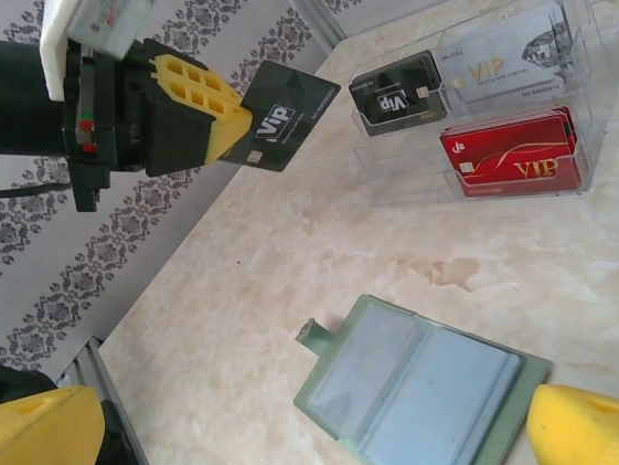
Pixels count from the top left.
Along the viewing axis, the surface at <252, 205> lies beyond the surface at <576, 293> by 38.3 centimeters.
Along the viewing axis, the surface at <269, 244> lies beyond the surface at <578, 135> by 24.6 centimeters.
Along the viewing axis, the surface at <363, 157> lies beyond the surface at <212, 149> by 25.3 centimeters.
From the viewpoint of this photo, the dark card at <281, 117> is 28.0 centimeters away.
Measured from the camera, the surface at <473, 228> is 33.5 centimeters away.
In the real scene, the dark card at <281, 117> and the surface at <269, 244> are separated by 26.5 centimeters, point to point.
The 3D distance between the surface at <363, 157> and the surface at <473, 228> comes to 20.3 centimeters.
